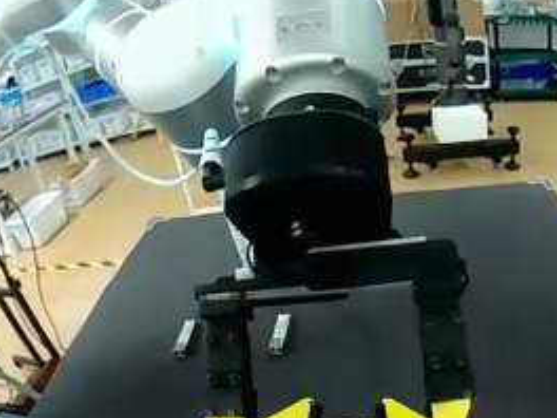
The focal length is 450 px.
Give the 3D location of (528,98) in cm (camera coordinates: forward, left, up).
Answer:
(317.4, -200.5, 96.1)

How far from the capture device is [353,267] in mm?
207

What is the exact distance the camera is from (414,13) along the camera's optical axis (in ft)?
9.828

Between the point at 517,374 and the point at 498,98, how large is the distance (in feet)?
11.307

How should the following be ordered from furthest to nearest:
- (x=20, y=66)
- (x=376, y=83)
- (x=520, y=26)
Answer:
(x=20, y=66)
(x=520, y=26)
(x=376, y=83)

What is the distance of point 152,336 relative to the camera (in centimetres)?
50.6

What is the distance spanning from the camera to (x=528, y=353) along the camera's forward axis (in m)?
0.351

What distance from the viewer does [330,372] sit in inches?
15.74

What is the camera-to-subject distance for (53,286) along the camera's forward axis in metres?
2.311

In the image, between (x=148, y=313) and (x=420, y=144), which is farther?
(x=420, y=144)

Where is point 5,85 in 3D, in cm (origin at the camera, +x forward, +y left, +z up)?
(326.5, 243.3, 109.4)

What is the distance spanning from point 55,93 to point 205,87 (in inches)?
190.30

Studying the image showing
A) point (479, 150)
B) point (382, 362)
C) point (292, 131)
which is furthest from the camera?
point (479, 150)

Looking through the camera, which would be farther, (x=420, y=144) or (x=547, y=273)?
(x=420, y=144)

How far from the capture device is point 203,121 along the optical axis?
0.339 m

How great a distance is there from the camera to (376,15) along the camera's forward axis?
9.77 inches

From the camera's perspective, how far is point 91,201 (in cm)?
333.2

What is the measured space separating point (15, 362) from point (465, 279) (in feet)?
7.080

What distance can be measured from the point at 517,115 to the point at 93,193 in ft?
11.081

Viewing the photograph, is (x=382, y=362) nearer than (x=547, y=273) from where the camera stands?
Yes

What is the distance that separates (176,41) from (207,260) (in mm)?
371

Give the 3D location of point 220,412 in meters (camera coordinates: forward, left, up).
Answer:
(0.202, 0.032, -0.098)

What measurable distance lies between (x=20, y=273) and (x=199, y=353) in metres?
2.661
